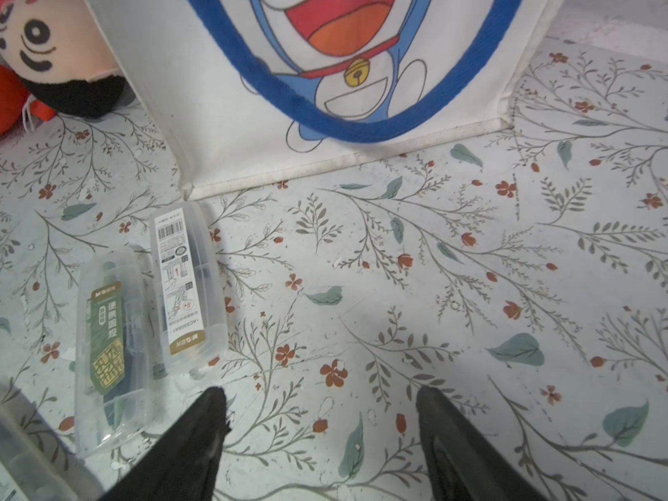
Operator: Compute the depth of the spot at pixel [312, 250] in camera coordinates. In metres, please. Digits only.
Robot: 0.229
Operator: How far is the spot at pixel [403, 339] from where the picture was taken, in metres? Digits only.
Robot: 0.196
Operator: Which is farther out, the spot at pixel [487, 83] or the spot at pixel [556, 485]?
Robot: spot at pixel [487, 83]
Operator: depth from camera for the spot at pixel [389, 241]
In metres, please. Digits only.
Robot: 0.229
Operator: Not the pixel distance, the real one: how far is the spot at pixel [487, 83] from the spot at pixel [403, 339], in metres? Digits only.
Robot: 0.217
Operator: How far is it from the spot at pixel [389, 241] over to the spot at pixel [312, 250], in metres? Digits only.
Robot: 0.063
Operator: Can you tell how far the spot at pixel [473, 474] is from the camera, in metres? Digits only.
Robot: 0.070
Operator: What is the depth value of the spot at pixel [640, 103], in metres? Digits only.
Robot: 0.283
